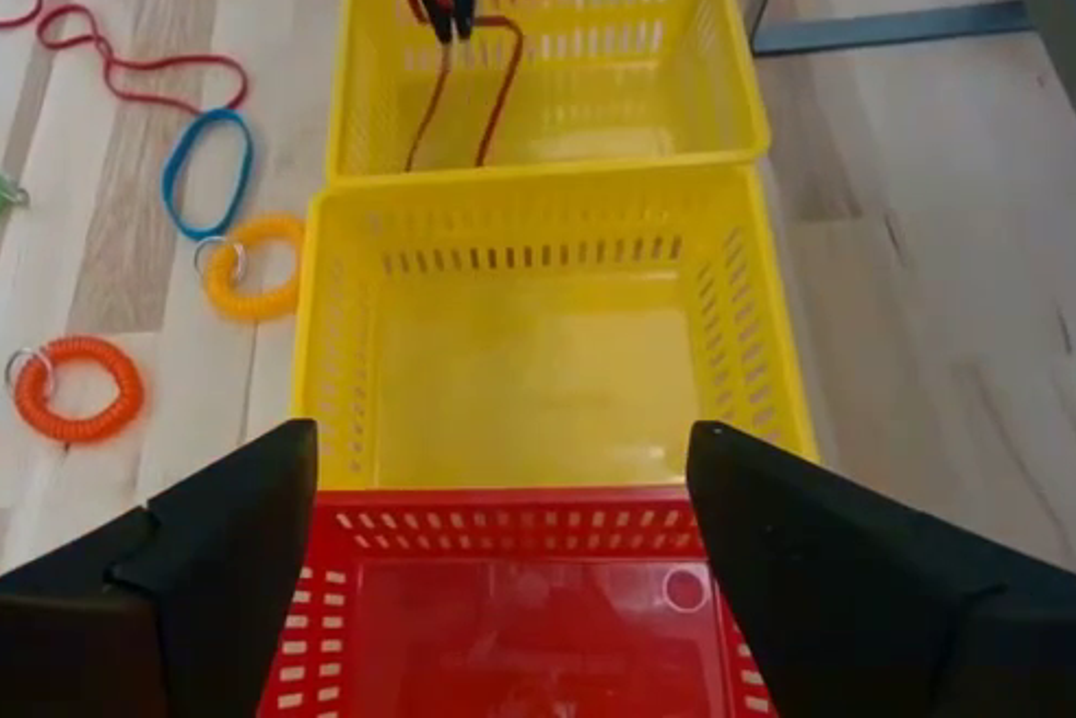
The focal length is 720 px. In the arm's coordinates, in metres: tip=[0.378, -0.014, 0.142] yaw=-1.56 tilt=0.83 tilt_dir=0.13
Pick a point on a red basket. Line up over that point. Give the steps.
Red basket: at (501, 605)
Where the gripper would land: (524, 576)
Error right in the picture ≈ -0.008 m
Error up in the picture ≈ -0.009 m
Picture right, in the arm's axes = (cos(yaw), sin(yaw)) = (cos(-1.56), sin(-1.56)) = (0.011, -1.000)
Picture up, in the arm's axes = (-sin(yaw), cos(yaw)) = (1.000, 0.011)
Move = error right × picture right + error up × picture up = -0.008 × (0.011, -1.000) + (-0.009) × (1.000, 0.011) = (-0.009, 0.008) m
Goal = tip + move = (0.378, -0.014) + (-0.009, 0.008) = (0.369, -0.006) m
Length of the move = √((-0.009)² + 0.008²) = 0.012 m
Lined up before the move (within 0.02 m)? 0.012 < 0.02, so yes
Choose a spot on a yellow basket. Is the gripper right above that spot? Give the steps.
Yellow basket: at (545, 316)
Where the gripper would land: (524, 576)
Error right in the picture ≈ 0.013 m
Error up in the picture ≈ 0.098 m
Picture right, in the arm's axes = (cos(yaw), sin(yaw)) = (cos(-1.56), sin(-1.56)) = (0.011, -1.000)
Picture up, in the arm's axes = (-sin(yaw), cos(yaw)) = (1.000, 0.011)
Move = error right × picture right + error up × picture up = 0.013 × (0.011, -1.000) + 0.098 × (1.000, 0.011) = (0.098, -0.012) m
Goal = tip + move = (0.378, -0.014) + (0.098, -0.012) = (0.476, -0.026) m
Length of the move = √(0.098² + (-0.012)²) = 0.099 m
Lined up (within 0.02 m)? 0.099 ≥ 0.02, so no
